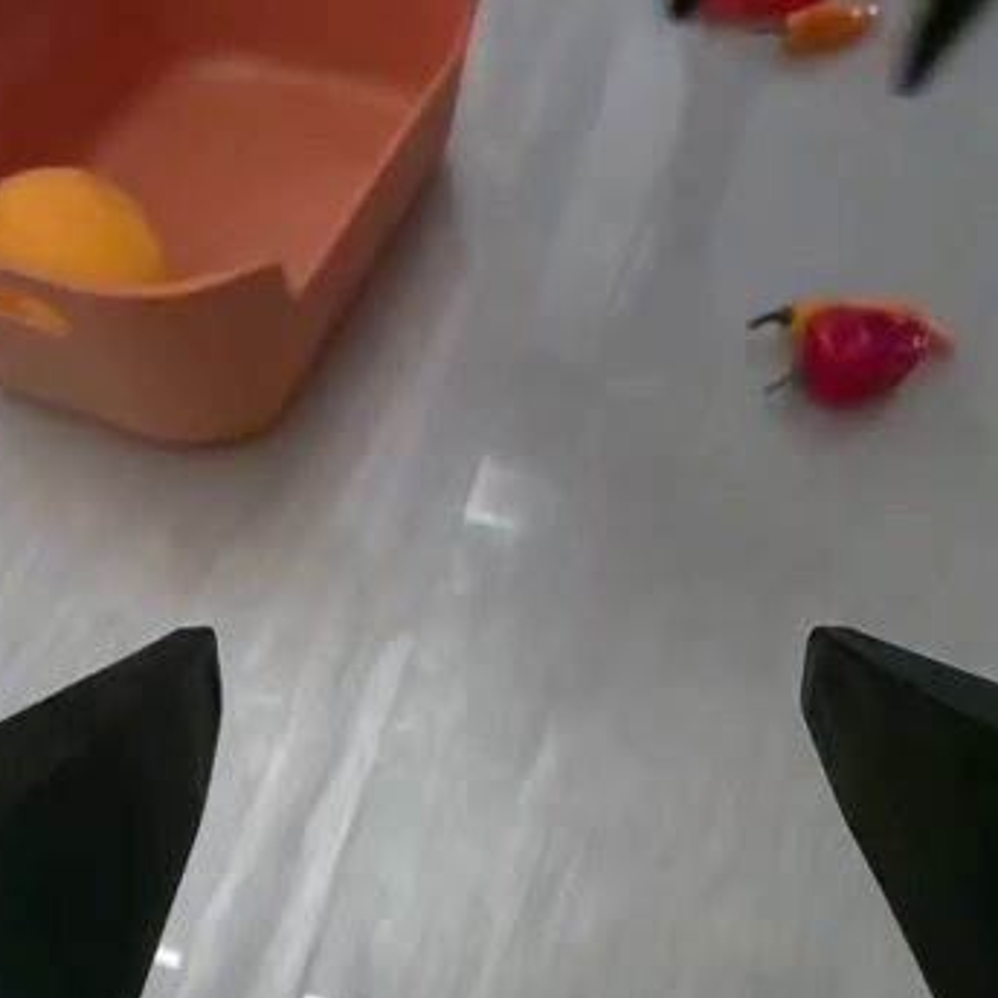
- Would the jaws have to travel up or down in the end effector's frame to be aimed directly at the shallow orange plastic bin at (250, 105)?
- up
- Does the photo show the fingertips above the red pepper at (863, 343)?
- no
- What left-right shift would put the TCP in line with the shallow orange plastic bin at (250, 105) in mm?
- left by 81 millimeters
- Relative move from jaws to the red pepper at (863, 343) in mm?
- right by 118 millimeters; up by 10 millimeters; forward by 184 millimeters
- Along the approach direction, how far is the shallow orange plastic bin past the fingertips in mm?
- 302 millimeters
